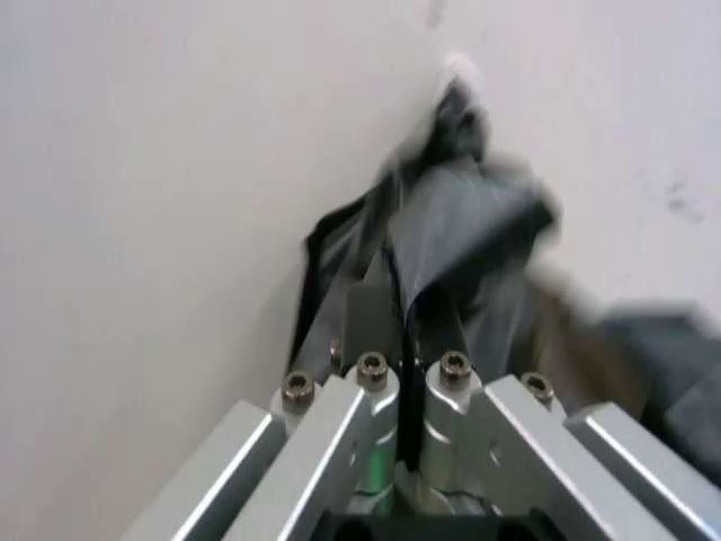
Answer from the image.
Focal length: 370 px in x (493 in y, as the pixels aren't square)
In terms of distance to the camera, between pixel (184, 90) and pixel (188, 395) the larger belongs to pixel (188, 395).
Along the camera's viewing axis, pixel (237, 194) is 37 cm out.
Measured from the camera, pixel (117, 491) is 38 cm away.
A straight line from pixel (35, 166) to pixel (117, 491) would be 25 cm long.
